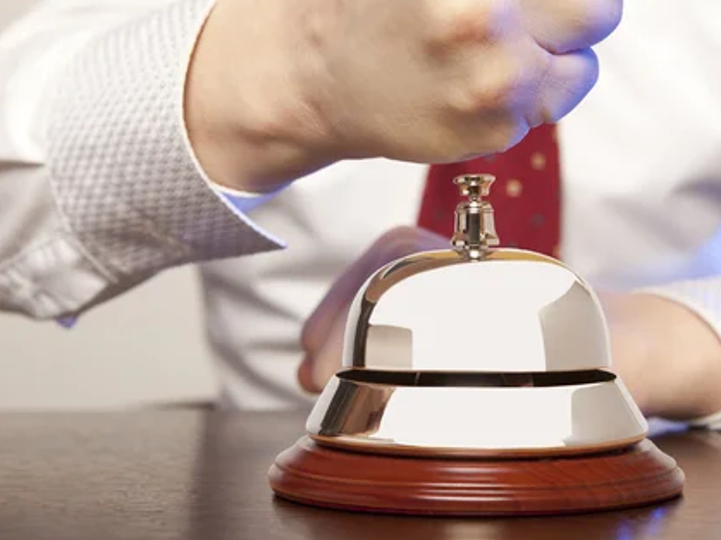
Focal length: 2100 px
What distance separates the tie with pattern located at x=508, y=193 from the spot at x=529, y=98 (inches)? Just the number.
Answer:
14.9
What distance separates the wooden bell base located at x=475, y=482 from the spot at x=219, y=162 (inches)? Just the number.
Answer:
7.0
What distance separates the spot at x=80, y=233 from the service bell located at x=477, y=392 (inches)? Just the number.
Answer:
10.9
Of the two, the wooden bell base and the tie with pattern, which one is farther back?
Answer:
tie with pattern
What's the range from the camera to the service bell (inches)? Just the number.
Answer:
19.3
